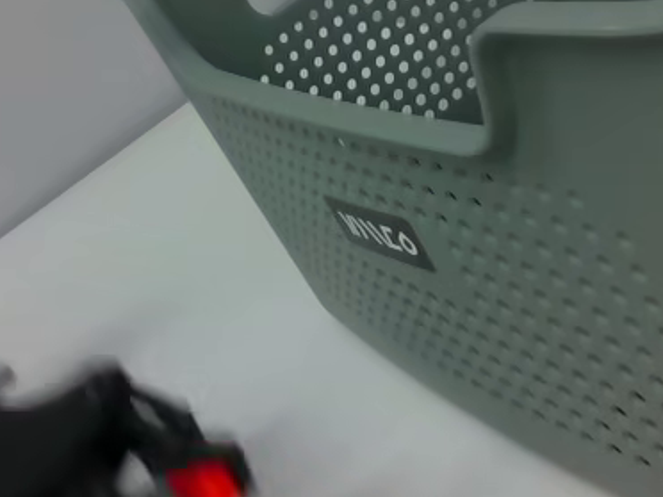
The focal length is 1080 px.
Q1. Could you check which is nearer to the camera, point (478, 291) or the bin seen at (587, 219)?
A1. The bin seen at (587, 219), it seems.

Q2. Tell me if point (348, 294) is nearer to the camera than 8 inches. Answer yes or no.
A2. no

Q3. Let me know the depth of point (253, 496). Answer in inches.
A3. Depth: 17.9 inches.

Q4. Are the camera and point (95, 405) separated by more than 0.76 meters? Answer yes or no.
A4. no

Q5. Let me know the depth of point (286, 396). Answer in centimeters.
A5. Close to 49.8 centimeters.

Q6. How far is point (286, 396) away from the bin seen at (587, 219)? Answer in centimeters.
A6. Looks like 26.6 centimeters.

